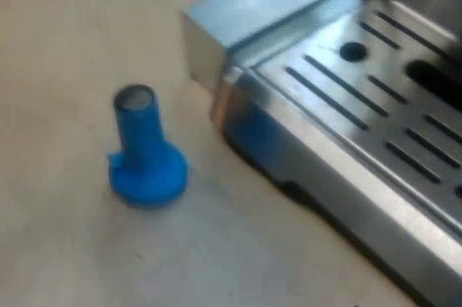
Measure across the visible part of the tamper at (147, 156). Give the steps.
True size ≈ 7.7 cm
Endpoints: (147, 86), (147, 207)
Size in the image = 207 - 86 = 121 px
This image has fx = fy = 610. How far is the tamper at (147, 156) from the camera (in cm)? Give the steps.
Depth = focal length × true size / size in the image = 610 × 7.7 / 121 = 38.8 cm
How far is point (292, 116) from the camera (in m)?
0.344
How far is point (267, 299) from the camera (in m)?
0.355
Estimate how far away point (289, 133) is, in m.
0.345
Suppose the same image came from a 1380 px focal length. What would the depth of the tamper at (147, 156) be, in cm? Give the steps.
Depth = focal length × true size / size in the image = 1380 × 7.7 / 121 = 87.8 cm
